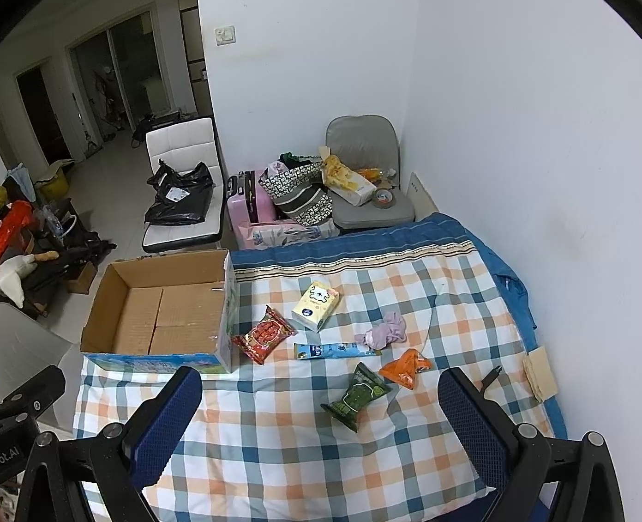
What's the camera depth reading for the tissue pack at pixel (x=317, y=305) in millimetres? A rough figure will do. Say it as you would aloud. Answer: six hundred four millimetres
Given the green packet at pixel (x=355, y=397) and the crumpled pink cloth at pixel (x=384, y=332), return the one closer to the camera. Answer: the green packet
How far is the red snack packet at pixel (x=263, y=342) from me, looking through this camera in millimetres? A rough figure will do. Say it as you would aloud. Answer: five hundred sixty-four millimetres
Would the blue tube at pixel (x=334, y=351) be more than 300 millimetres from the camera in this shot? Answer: yes
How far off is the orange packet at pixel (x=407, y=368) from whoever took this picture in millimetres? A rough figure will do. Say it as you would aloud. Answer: five hundred twelve millimetres
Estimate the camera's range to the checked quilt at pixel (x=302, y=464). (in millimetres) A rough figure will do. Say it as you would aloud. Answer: four hundred fifteen millimetres
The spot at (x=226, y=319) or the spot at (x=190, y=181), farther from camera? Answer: the spot at (x=190, y=181)
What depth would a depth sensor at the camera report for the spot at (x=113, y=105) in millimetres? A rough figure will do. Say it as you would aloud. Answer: three thousand four hundred seventy-two millimetres
